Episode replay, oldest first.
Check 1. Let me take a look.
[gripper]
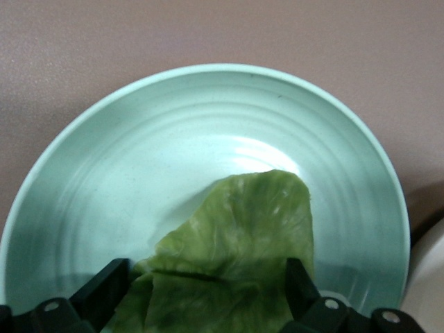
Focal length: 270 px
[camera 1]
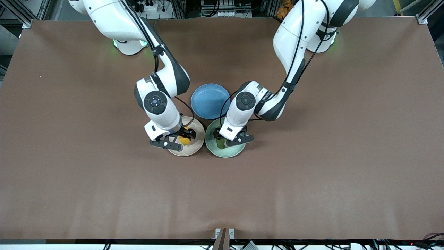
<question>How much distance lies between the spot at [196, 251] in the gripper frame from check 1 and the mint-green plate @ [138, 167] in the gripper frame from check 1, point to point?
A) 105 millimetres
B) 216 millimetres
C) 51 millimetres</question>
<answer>C)</answer>
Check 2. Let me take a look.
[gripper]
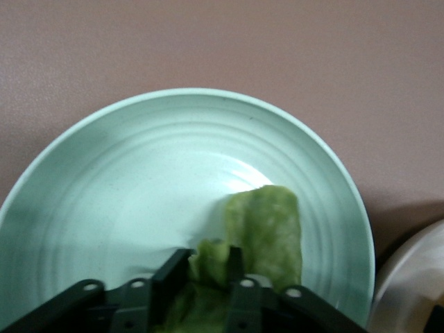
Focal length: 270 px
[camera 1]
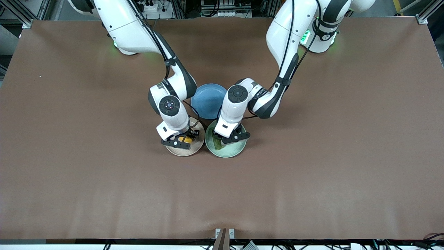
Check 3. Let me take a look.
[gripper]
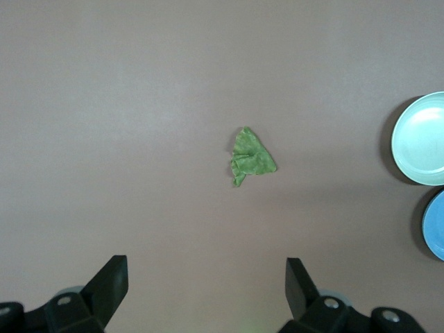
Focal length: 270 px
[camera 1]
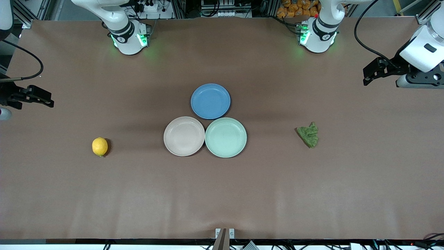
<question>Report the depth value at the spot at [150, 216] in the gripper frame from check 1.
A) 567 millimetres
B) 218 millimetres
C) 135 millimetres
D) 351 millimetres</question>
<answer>C)</answer>
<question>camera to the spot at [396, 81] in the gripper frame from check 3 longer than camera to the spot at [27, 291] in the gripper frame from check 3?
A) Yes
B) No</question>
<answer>B)</answer>
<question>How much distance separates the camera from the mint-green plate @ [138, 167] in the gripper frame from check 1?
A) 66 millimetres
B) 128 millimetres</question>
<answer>B)</answer>
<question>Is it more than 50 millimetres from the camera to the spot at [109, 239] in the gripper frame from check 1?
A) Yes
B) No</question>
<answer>A)</answer>
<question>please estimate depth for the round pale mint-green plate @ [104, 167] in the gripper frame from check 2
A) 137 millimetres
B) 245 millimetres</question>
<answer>A)</answer>
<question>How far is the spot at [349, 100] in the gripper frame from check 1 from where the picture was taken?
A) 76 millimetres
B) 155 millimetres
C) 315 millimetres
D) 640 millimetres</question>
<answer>B)</answer>
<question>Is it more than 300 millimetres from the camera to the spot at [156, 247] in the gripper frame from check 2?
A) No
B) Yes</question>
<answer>A)</answer>
